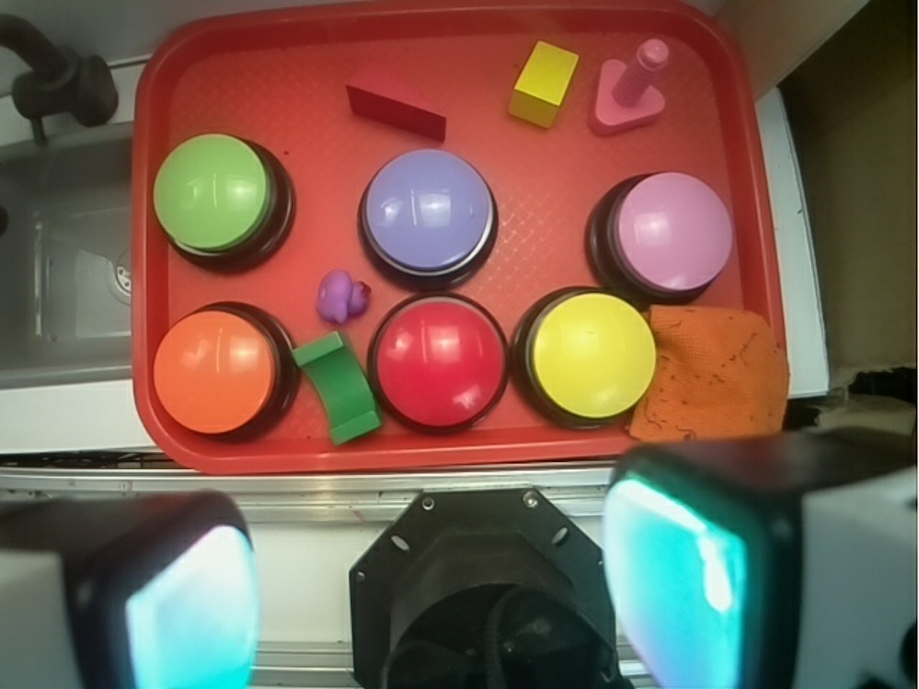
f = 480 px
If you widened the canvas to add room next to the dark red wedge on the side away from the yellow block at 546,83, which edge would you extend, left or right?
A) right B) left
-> B
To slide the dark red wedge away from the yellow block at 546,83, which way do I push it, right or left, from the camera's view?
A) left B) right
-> A
